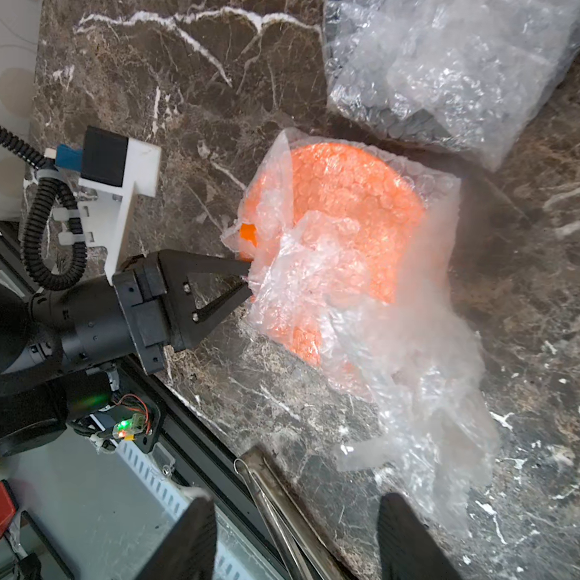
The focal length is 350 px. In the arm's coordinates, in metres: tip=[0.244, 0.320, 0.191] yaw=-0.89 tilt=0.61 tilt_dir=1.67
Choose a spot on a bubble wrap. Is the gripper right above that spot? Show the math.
Bubble wrap: at (443, 73)
Where the gripper would land: (426, 357)
Error right in the picture ≈ 0.006 m
Error up in the picture ≈ 0.158 m
Picture right, in the arm's axes = (cos(yaw), sin(yaw)) = (cos(-0.89), sin(-0.89)) = (0.629, -0.777)
Picture up, in the arm's axes = (-sin(yaw), cos(yaw)) = (0.777, 0.629)
Move = error right · picture right + error up · picture up = 0.006 · (0.629, -0.777) + 0.158 · (0.777, 0.629) = (0.127, 0.095) m
Target = tip + move = (0.244, 0.320) + (0.127, 0.095) = (0.371, 0.415) m
Length of the move = √(0.127² + 0.095²) = 0.159 m
Lined up (within 0.02 m)? 0.159 ≥ 0.02, so no
